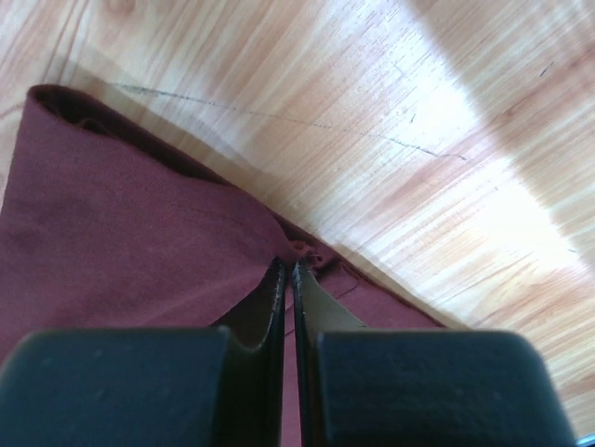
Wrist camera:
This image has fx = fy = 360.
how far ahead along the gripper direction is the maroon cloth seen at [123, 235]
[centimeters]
1.1 cm
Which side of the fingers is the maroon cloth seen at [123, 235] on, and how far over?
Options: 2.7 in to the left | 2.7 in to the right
2.7 in to the left
